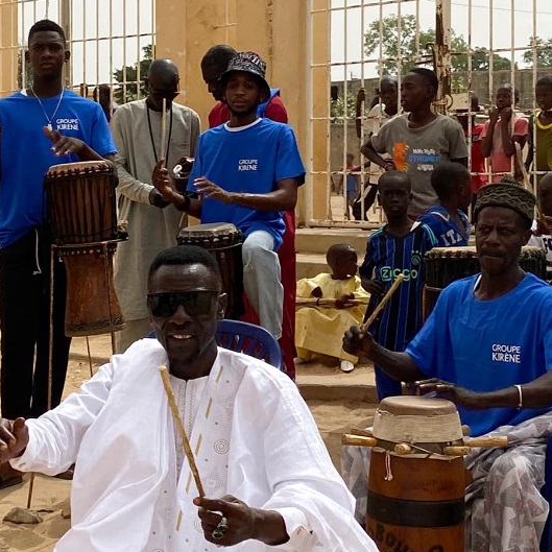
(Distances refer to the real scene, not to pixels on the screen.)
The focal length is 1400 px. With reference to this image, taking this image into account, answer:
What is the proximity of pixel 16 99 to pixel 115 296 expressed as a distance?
3.70ft

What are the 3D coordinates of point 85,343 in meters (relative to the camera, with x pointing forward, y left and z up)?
(10.81, 1.49, -0.53)

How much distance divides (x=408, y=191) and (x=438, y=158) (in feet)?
2.18

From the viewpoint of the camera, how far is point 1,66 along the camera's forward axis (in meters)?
15.8

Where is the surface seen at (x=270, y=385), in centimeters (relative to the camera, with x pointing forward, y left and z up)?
(360, 1, -28)

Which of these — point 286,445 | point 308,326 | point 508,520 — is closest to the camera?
point 286,445

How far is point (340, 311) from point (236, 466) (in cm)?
626

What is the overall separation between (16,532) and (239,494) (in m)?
3.06

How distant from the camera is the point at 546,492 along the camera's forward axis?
16.2 feet

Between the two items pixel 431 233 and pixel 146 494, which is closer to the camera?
pixel 146 494

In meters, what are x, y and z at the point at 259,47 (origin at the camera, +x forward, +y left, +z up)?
(11.91, 0.14, 1.92)

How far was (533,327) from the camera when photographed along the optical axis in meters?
5.12

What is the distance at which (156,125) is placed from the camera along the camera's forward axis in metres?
7.80

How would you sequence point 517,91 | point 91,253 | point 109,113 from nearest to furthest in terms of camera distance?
point 91,253 → point 517,91 → point 109,113

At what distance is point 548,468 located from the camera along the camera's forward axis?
4.93 meters

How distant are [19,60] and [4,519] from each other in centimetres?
987

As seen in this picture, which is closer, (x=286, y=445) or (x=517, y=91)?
(x=286, y=445)

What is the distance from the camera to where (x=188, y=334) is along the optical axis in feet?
11.9

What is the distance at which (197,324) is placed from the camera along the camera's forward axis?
362cm

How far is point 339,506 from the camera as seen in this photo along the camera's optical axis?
335 cm

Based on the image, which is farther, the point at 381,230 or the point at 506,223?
the point at 381,230

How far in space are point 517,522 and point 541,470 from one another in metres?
0.22

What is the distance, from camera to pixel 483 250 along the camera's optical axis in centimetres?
516
